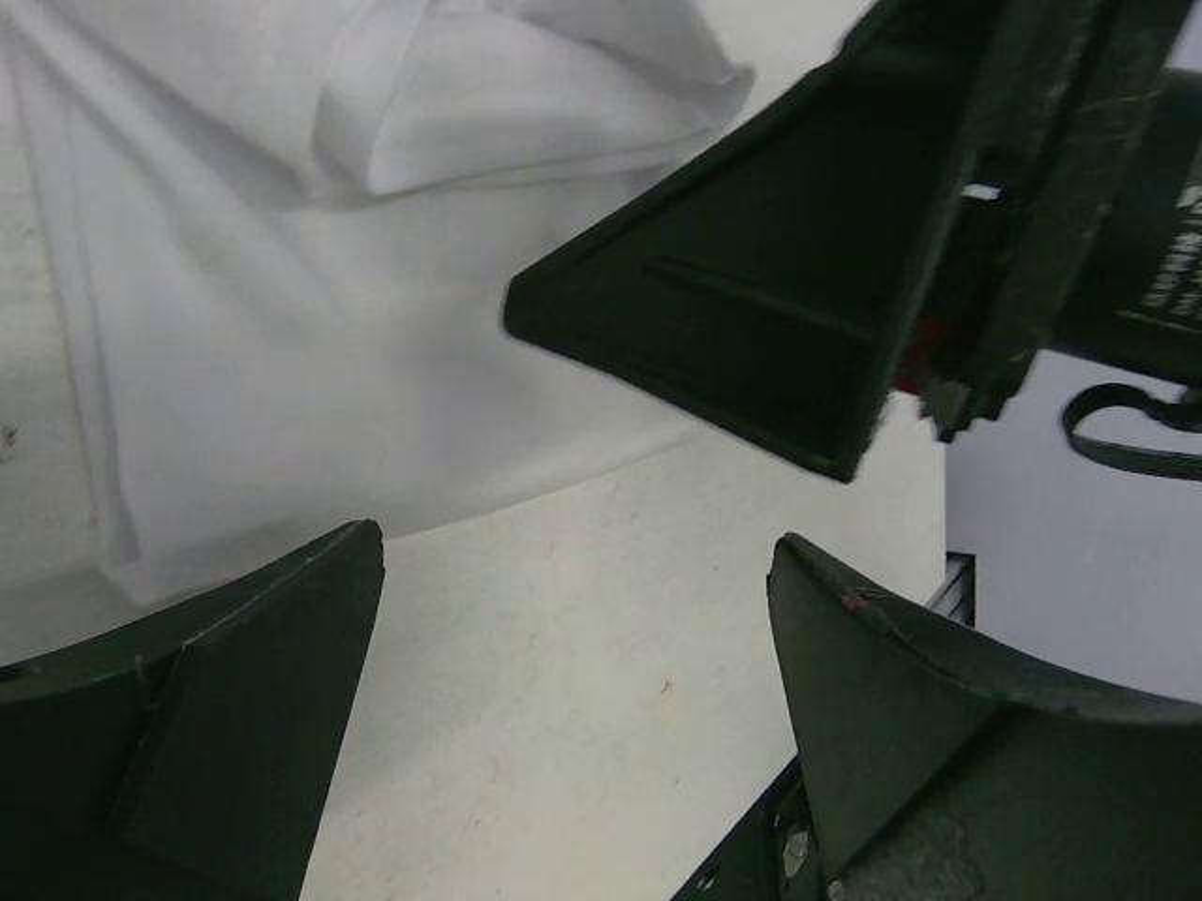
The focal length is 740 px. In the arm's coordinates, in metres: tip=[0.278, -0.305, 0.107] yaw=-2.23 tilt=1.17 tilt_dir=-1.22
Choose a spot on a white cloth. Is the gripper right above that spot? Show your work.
White cloth: pixel (293, 361)
Going straight down, the gripper lands at: (337, 520)
Offset right in the picture ≈ -0.014 m
Offset up in the picture ≈ 0.043 m
Picture right, in the arm's axes = (cos(yaw), sin(yaw)) = (cos(-2.23), sin(-2.23)) = (-0.612, -0.790)
Picture up, in the arm's axes = (-sin(yaw), cos(yaw)) = (0.790, -0.612)
Move = offset right · picture right + offset up · picture up = -0.014 · (-0.612, -0.790) + 0.043 · (0.790, -0.612) = (0.043, -0.015) m
Goal = tip + move = (0.278, -0.305) + (0.043, -0.015) = (0.321, -0.320) m
Length of the move = √(0.043² + (-0.015)²) = 0.046 m
Lined up (within 0.02 m)? 0.046 ≥ 0.02, so no
